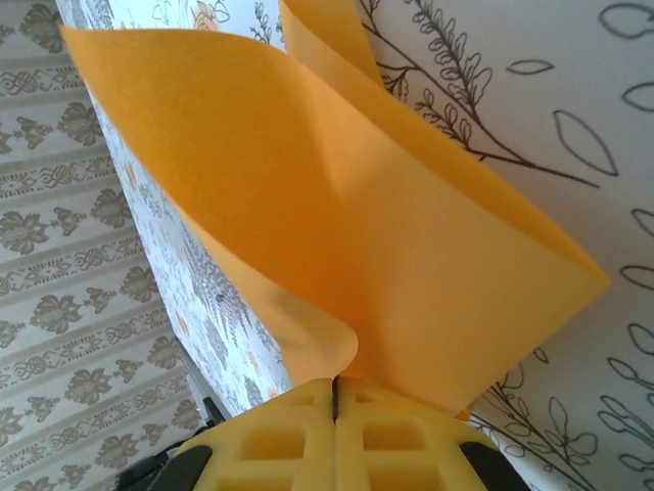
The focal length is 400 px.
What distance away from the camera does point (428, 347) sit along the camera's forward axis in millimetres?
78

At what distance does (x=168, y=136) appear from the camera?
0.080m

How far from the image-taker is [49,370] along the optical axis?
65.4cm

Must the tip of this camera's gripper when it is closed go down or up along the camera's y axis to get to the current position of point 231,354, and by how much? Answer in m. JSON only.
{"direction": "down", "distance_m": 0.051}

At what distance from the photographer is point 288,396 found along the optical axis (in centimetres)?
7.9

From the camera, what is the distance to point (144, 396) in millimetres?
741

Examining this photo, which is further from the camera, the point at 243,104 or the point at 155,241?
the point at 155,241

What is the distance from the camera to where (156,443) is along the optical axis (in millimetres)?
765

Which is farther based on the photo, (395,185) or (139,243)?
(139,243)

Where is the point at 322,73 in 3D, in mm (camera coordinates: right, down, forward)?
(-2, -34, 80)

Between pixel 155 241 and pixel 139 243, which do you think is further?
pixel 139 243

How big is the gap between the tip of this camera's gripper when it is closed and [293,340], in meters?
0.017

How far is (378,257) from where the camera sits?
0.256ft

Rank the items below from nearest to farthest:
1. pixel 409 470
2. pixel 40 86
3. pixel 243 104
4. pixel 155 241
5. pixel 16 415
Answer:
1. pixel 409 470
2. pixel 243 104
3. pixel 155 241
4. pixel 40 86
5. pixel 16 415

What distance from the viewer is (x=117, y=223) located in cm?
68.0

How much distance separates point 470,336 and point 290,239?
0.131 ft

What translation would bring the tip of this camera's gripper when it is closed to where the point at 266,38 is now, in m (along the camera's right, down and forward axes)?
(-0.019, -0.095, 0.020)

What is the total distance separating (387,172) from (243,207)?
3.1cm

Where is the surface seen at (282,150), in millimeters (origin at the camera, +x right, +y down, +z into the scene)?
(-10, -19, 82)

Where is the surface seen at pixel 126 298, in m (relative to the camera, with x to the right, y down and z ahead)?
(-0.361, 0.094, 0.702)

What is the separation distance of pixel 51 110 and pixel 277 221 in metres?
0.704

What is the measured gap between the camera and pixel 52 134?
615 millimetres

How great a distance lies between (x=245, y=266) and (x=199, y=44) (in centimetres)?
4.6

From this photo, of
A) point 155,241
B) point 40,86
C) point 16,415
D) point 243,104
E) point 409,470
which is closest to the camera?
point 409,470

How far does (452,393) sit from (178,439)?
854 millimetres

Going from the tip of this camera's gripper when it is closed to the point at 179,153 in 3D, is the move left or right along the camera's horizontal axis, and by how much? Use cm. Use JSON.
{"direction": "left", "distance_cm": 3.2}

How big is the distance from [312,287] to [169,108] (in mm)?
47
